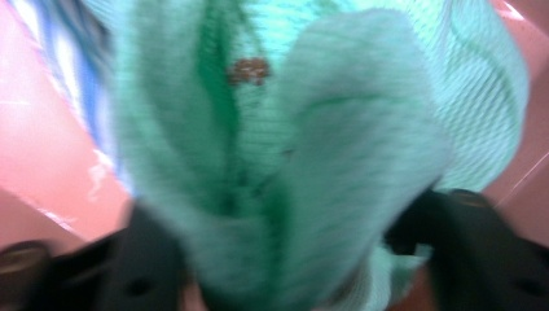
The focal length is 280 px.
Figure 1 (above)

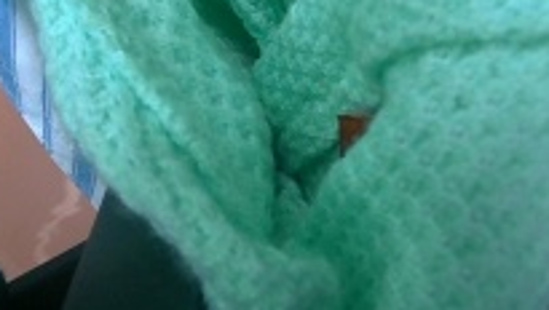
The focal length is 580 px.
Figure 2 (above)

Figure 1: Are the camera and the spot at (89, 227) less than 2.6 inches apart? No.
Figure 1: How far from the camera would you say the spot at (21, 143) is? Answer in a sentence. The z-distance from the camera to the spot at (21, 143) is 4.7 inches.
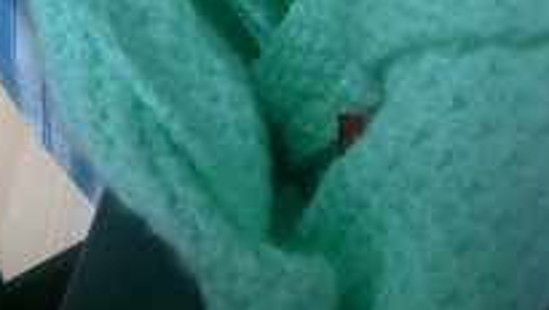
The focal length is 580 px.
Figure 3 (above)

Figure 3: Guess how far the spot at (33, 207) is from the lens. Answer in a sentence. The spot at (33, 207) has a depth from the camera of 9.7 inches.
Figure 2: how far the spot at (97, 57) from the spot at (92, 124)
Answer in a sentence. The straight-line distance between the spot at (97, 57) and the spot at (92, 124) is 0.3 inches.
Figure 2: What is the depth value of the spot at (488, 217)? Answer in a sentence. The distance between the lens and the spot at (488, 217) is 2.4 inches.
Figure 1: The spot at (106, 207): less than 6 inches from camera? Yes.
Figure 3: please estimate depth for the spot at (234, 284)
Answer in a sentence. Judging by eye, the spot at (234, 284) is 2.5 inches from the camera.
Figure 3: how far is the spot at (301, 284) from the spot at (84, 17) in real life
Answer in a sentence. The direct distance between the spot at (84, 17) and the spot at (301, 284) works out to 1.6 inches.
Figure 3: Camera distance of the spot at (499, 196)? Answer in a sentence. The spot at (499, 196) appears at a camera distance of 2.3 inches.
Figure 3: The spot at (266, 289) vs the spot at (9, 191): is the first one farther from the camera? No.
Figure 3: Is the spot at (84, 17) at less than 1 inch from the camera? No.
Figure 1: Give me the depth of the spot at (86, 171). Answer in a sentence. The distance between the camera and the spot at (86, 171) comes out to 4.8 inches.
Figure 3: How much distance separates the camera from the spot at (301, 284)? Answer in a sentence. From where the picture was taken, the spot at (301, 284) is about 2.5 inches away.
